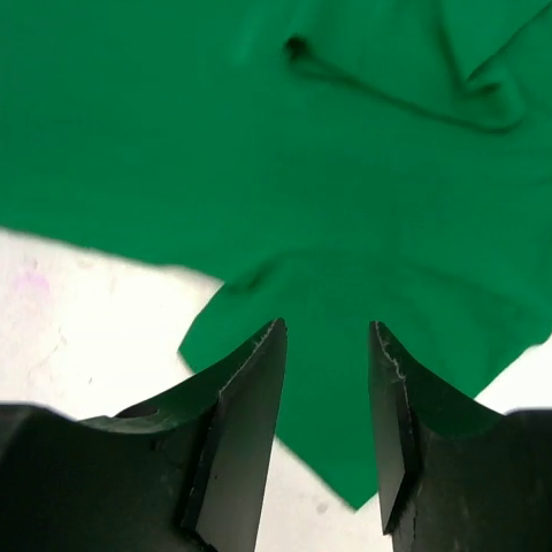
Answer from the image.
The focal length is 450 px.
Question: Robot, how far forward along the gripper's pointing direction is the green cloth at pixel 401,163 from your fingertips?
Answer: 15.6 centimetres

Question: How far left or right should I steer the arm to line up with the green cloth at pixel 401,163?
Answer: right: 4.1 centimetres

